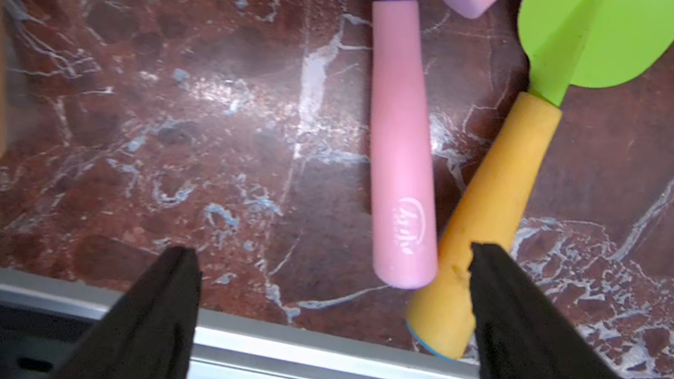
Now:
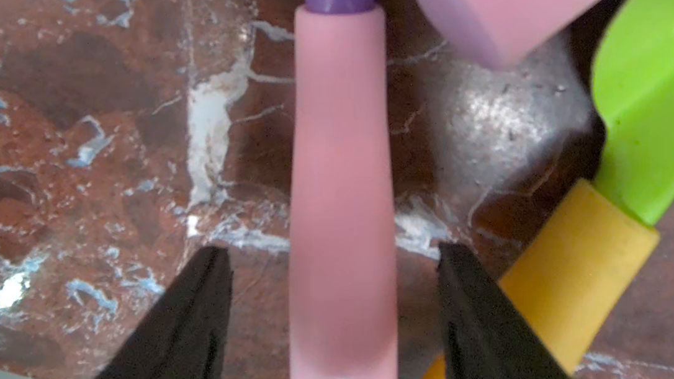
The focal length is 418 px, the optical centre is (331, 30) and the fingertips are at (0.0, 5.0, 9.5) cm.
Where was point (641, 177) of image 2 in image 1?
[548, 81]
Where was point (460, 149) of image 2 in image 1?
[456, 83]
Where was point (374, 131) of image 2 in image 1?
[417, 66]
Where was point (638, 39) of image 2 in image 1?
[536, 8]
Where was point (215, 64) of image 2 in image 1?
[320, 40]
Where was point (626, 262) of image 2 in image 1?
[547, 126]
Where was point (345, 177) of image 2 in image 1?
[406, 85]
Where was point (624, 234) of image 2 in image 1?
[543, 110]
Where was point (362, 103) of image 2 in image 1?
[412, 46]
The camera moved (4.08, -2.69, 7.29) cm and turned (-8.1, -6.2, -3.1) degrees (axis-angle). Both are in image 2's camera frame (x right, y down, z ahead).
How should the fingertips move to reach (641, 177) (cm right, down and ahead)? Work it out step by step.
Match in image 1: (548, 81)
Lens distortion: small
With the camera's turn undone = (548, 81) rotated by (8.1, 6.2, 3.1) degrees = (605, 37)
Parallax in y = 37 − 177 = -140 px
Pixels from centre = 37 − 30 = 7 px
Depth = (focal length × move down − pixels from centre × move ahead) / parallax = (418 × (-2.69) − 7 × 7.29) / (-140) = (-1124.42 − 51.03) / (-140) = -1175.45 / (-140) = 8.4 cm
Right of the camera = (x − centre x) × depth / focal length = (641 − 331) × 8.4 / 418 = 6.2 cm
Down from the camera = (y − centre y) × depth / focal length = (177 − 30) × 8.4 / 418 = 3.0 cm
From the fingertips = (right, down, depth) − fingertips = (6.2, 3.0, 8.4) − (0.0, 5.0, 9.5) = (6.2, -2.0, -1.1) cm
Between the fingers? no
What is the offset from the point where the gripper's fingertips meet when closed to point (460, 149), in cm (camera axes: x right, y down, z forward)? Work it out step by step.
Match in image 1: (456, 83)
Lens distortion: small
With the camera's turn undone = (456, 83) rotated by (8.1, 6.2, 3.1) degrees = (504, 33)
Parallax in y = 33 − 149 = -116 px
Pixels from centre = 33 − 30 = 3 px
Depth = (focal length × move down − pixels from centre × move ahead) / parallax = (418 × (-2.69) − 3 × 7.29) / (-116) = (-1124.42 − 21.87) / (-116) = -1146.29 / (-116) = 9.9 cm
Right of the camera ≈ 3.1 cm
Down from the camera ≈ 2.6 cm
From the fingertips = (right, down, depth) − fingertips = (3.1, 2.6, 9.9) − (0.0, 5.0, 9.5) = (3.1, -2.4, 0.4) cm
Between the fingers? no
